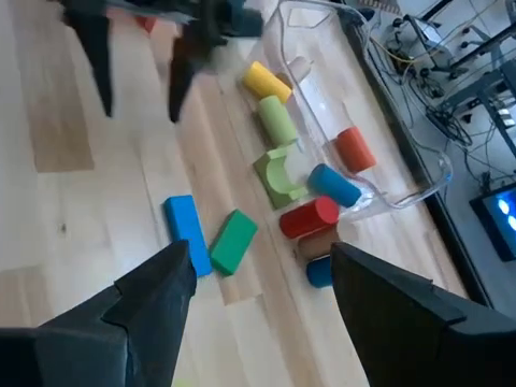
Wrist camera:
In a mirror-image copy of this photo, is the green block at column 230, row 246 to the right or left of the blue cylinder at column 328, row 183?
right

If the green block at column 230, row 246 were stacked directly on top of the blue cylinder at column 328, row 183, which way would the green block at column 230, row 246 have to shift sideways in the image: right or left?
right

